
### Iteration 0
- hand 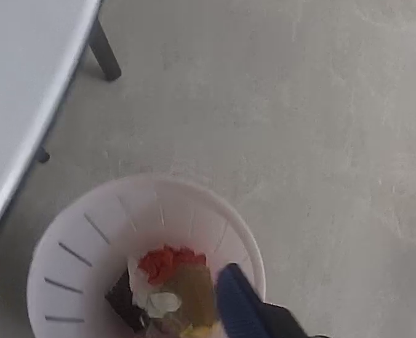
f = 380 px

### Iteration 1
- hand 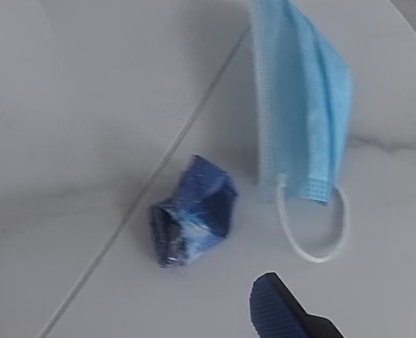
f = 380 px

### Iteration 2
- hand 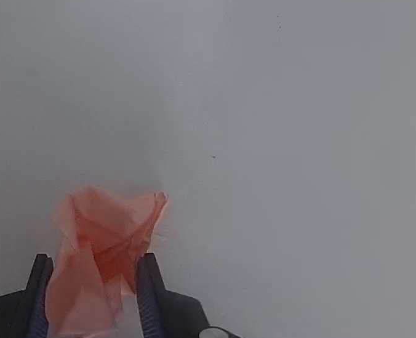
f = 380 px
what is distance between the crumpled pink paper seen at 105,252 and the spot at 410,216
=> The distance is about 14.0 cm.
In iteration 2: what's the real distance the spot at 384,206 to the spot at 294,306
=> That's roughly 6.6 cm.
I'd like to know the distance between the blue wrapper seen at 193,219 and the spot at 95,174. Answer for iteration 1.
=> Around 7.5 cm.
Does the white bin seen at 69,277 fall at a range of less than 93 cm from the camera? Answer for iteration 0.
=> yes
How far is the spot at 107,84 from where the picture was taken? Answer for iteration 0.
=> Depth: 111.8 cm.
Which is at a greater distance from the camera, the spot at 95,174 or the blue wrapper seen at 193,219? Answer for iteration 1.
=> The spot at 95,174, I'd say.
